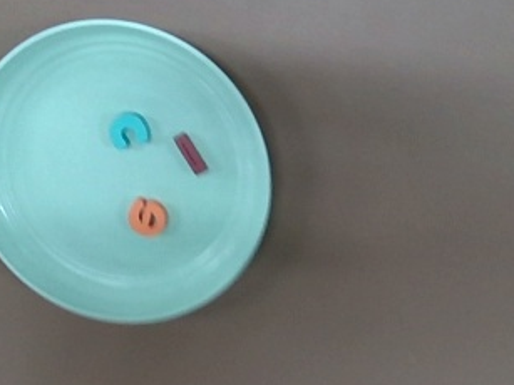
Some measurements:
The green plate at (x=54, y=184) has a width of 20 cm.
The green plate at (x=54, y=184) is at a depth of 43 cm.
